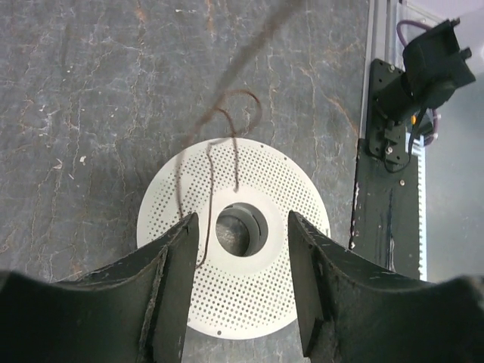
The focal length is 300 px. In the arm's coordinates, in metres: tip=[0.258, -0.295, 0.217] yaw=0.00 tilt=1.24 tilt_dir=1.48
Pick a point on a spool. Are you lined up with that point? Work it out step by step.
Spool: pixel (249, 302)
Going straight down, the gripper lands at: (204, 254)
Offset right in the picture ≈ 0.044 m
Offset up in the picture ≈ -0.043 m
Picture right, in the arm's axes = (cos(yaw), sin(yaw)) = (cos(0.00), sin(0.00)) = (1.000, 0.000)
Picture up, in the arm's axes = (-sin(yaw), cos(yaw)) = (0.000, 1.000)
Move = offset right × picture right + offset up × picture up = 0.044 × (1.000, 0.000) + (-0.043) × (0.000, 1.000) = (0.044, -0.043) m
Target = tip + move = (0.258, -0.295) + (0.044, -0.043) = (0.302, -0.338) m
Length of the move = √(0.044² + (-0.043)²) = 0.062 m
Lined up (within 0.02 m)? 0.062 ≥ 0.02, so no
